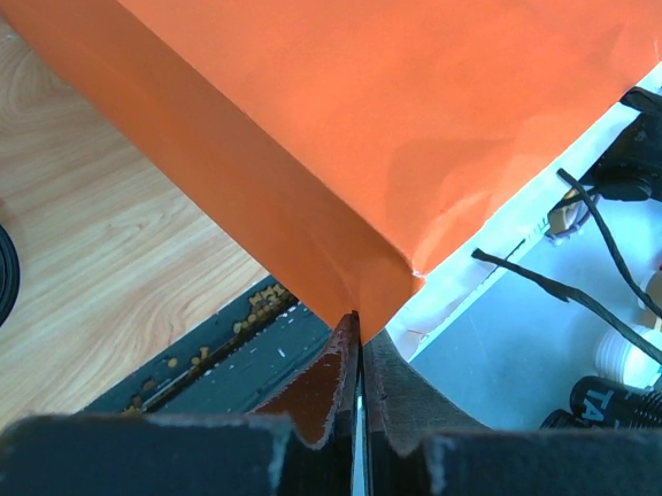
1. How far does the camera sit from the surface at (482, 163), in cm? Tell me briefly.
Along the camera's viewing axis, the surface at (482, 163) is 9.7 centimetres out.
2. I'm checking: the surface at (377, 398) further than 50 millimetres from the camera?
yes
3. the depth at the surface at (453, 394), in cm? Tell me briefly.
The distance between the lens and the surface at (453, 394) is 52.8 centimetres.
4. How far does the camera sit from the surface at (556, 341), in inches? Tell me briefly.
Along the camera's viewing axis, the surface at (556, 341) is 24.7 inches out.
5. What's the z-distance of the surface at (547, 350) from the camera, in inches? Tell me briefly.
From where the picture was taken, the surface at (547, 350) is about 24.4 inches away.
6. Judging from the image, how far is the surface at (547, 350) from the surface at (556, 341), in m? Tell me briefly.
The straight-line distance between the surface at (547, 350) and the surface at (556, 341) is 0.021 metres.
